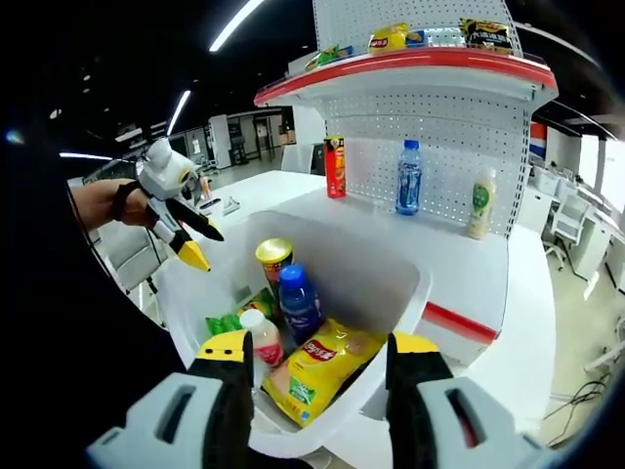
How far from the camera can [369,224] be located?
52.0 cm

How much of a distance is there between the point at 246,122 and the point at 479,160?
740.3cm

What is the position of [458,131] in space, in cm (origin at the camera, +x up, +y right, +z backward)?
(27.3, 36.2, -40.4)

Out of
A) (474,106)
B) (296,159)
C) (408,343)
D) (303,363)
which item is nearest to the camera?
(408,343)

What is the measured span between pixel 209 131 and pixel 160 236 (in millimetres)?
7431

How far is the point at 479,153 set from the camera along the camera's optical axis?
38.6cm

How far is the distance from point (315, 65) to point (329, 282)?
0.602 metres

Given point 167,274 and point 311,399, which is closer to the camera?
point 311,399

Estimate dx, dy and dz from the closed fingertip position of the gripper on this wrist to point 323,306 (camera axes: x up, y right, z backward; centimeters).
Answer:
(-9.9, -0.6, -29.9)

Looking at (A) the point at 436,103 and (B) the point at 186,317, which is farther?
(A) the point at 436,103

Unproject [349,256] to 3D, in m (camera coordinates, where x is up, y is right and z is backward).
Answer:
(-0.038, 0.048, -0.355)

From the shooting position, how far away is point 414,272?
0.261m

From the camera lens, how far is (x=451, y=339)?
0.276 metres

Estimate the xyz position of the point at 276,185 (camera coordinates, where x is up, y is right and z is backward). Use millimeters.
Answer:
(384, -345, -1537)

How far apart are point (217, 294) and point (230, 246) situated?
121 millimetres

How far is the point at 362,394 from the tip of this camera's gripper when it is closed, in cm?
8.1

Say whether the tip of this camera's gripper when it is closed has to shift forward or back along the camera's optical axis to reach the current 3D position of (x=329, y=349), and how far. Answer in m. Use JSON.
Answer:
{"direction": "forward", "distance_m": 0.150}

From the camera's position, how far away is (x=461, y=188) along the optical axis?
466 mm

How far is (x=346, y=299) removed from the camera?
377 mm

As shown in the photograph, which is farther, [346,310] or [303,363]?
[346,310]

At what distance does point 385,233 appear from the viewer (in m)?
0.477

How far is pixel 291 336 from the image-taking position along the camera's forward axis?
42.9 centimetres

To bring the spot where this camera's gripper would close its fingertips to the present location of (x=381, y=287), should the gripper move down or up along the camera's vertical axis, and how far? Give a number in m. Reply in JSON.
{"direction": "down", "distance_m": 0.031}

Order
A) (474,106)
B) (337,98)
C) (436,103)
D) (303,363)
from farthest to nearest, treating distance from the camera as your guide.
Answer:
(337,98) > (436,103) > (474,106) > (303,363)

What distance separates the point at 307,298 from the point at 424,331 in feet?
0.706

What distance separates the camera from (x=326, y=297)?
0.412 meters

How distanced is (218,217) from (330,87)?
0.966 m
